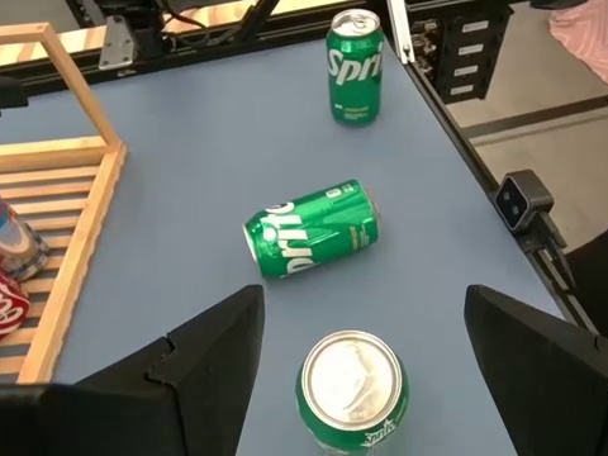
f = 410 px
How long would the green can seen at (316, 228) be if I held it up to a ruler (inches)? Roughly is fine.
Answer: 5 in
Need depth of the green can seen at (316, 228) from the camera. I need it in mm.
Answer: 369 mm
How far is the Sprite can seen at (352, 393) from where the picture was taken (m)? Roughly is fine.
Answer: 0.22 m
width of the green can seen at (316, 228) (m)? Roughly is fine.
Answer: 0.06 m
